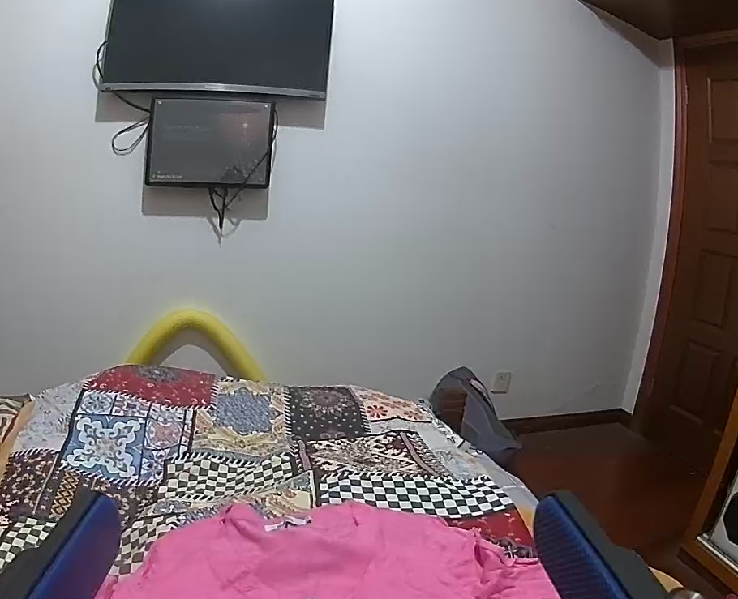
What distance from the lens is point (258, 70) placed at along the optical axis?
148.0 centimetres

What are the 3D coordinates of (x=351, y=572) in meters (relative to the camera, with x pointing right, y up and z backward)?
(-0.014, -0.270, -0.440)

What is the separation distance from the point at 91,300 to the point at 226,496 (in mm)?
1172

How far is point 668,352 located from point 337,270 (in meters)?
1.68

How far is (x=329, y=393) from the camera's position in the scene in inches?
38.98

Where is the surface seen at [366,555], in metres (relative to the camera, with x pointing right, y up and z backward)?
(0.001, -0.261, -0.461)

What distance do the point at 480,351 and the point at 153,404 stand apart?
4.892 ft

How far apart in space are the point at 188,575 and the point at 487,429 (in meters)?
1.42

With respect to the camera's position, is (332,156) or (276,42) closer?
(276,42)

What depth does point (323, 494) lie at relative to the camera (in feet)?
1.94

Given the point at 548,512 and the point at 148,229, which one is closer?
the point at 548,512

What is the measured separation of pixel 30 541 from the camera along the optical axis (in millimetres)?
460

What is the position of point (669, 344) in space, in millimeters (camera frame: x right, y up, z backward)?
(1500, -182, -2143)

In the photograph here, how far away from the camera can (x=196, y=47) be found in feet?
4.59

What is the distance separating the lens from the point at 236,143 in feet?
4.92

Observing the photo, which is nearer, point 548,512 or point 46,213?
point 548,512

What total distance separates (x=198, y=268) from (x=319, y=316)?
1.522 ft

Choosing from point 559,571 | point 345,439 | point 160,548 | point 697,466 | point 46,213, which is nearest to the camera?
point 559,571

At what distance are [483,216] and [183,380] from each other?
1381mm

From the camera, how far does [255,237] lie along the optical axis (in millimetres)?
1658

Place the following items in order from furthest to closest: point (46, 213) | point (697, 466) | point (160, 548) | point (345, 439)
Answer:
point (697, 466)
point (46, 213)
point (345, 439)
point (160, 548)

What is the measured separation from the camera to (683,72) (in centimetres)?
201.8

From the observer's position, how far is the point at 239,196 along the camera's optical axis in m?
1.61
